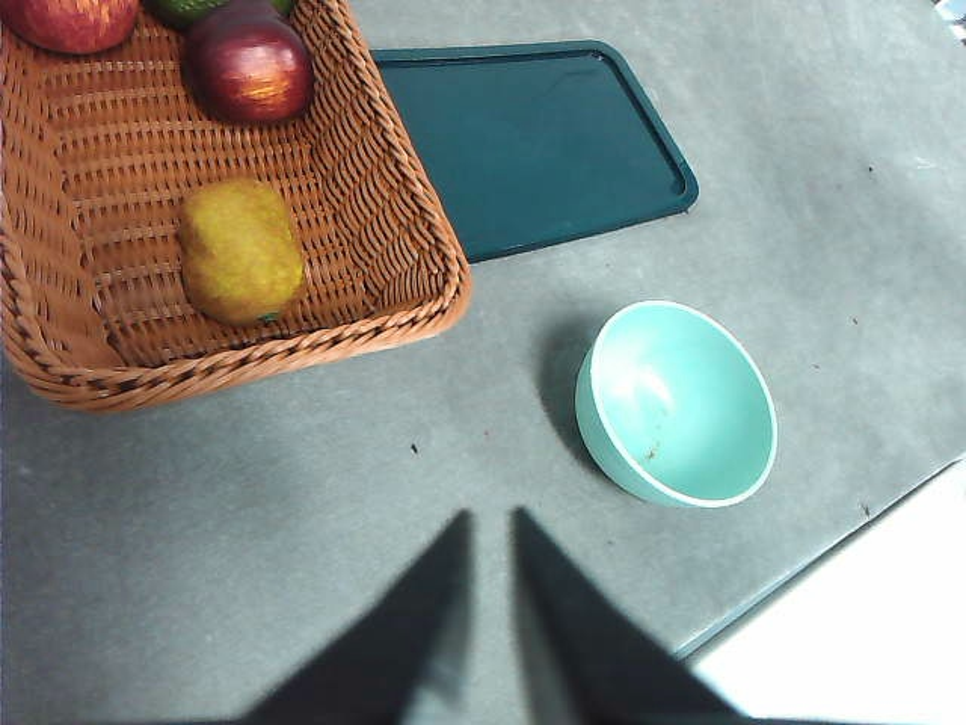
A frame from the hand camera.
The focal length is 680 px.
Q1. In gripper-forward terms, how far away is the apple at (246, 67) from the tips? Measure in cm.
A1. Approx. 27.3 cm

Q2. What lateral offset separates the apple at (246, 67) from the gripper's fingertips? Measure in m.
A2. 0.126 m to the left

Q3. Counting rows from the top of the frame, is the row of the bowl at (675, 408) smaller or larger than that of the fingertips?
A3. Smaller

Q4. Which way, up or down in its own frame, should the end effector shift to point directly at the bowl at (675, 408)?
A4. Down

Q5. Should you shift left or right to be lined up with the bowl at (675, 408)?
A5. Right

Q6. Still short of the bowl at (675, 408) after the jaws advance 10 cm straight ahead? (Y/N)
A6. Y

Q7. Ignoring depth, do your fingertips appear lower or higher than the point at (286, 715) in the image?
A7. Higher

